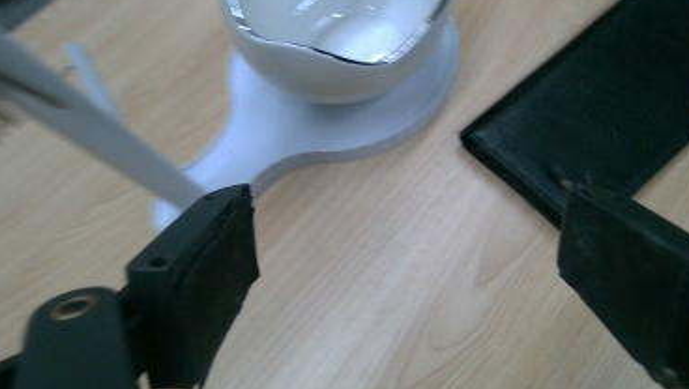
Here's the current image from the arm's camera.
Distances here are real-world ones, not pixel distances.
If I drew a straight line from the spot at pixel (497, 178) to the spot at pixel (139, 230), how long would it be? 9.2 inches
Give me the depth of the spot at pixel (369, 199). 10.0 inches
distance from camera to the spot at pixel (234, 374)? 9.0 inches
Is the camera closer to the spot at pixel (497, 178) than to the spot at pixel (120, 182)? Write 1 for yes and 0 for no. 1
